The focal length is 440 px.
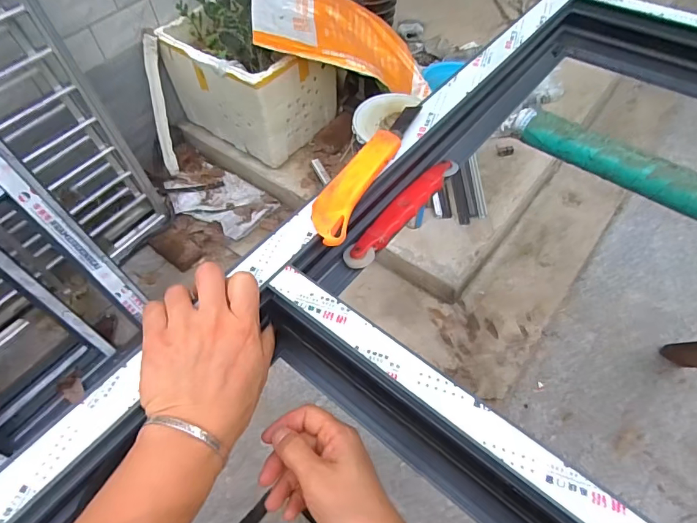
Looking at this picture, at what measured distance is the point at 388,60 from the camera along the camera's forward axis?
1773mm

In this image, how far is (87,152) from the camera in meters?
1.538

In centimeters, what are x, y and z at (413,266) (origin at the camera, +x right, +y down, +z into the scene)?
(23.7, 1.9, 159.0)

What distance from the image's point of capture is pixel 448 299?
1.518 metres

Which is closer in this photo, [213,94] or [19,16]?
[19,16]

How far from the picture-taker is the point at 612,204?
5.956 feet

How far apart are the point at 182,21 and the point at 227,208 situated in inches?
30.11

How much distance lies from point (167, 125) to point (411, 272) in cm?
120.0

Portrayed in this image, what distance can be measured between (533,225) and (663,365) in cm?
65.4

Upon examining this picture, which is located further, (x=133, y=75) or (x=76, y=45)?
(x=133, y=75)

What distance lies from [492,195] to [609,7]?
3.617 feet

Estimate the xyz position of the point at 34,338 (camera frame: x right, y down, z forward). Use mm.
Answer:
(-1120, 275, 1544)

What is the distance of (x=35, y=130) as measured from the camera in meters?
1.361

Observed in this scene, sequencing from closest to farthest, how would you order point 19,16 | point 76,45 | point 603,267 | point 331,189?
point 331,189 < point 19,16 < point 76,45 < point 603,267

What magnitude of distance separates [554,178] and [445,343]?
36.83 inches

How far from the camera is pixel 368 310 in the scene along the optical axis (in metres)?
1.637

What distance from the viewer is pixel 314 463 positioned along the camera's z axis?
33.2 cm

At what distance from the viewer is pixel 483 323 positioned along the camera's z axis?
1.539 m

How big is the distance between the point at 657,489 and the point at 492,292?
740 millimetres

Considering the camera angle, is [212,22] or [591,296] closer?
[591,296]

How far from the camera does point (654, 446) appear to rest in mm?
1399

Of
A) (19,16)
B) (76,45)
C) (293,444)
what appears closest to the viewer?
(293,444)

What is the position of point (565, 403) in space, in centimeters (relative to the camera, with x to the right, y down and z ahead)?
(69.5, 45.4, 141.1)
